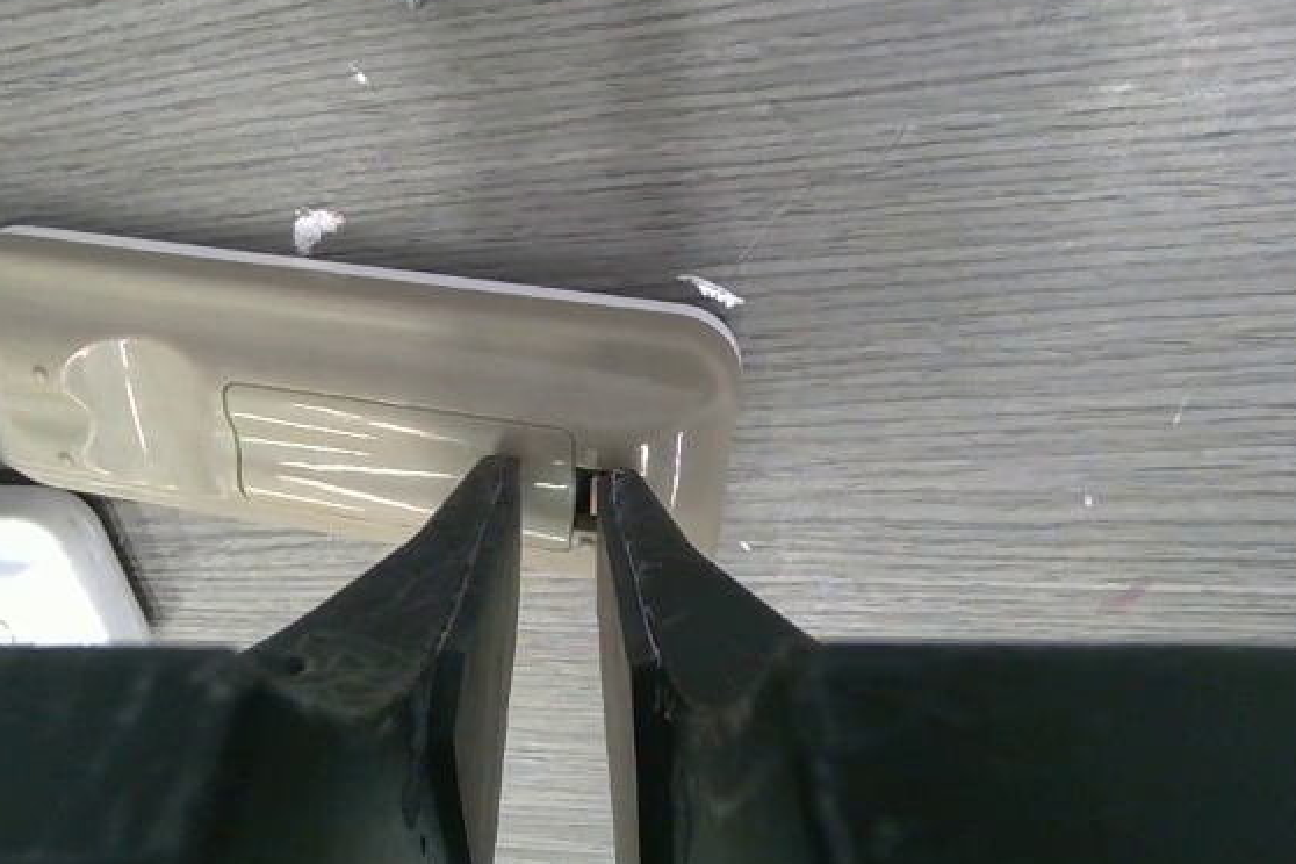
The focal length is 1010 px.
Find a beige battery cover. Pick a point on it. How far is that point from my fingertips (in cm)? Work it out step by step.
Where the fingertips would meet: pixel (554, 491), depth ~ 14.9 cm
Beige battery cover: pixel (284, 391), depth ~ 15.5 cm
Ahead = object depth - fingertip depth = 15.5 - 14.9 = 0.6 cm
Right of the fingertips ~ -4.2 cm
Down from the fingertips ~ -1.5 cm
Straight-line distance = sqrt(ahead**2 + right**2 + down**2) = sqrt(0.6**2 + (-4.2)**2 + (-1.5)**2) = 4.5 cm
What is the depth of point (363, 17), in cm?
14.3
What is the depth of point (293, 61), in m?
0.15
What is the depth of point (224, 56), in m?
0.15
